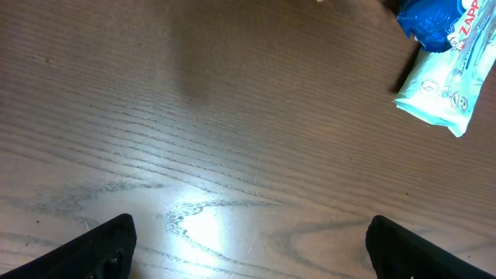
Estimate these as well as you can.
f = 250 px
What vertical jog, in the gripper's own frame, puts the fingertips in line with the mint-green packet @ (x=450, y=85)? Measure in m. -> 0.02 m up.
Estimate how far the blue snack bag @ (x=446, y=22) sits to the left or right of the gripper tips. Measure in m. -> 0.15 m to the right.
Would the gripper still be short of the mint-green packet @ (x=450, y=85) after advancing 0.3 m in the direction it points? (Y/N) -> N.
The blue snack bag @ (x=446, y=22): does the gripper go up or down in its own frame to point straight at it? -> Up.
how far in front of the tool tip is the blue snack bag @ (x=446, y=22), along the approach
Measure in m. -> 0.14 m.
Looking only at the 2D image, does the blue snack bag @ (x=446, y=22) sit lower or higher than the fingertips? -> Higher.
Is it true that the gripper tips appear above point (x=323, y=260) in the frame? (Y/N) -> Y.
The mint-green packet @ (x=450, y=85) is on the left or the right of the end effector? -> Right.
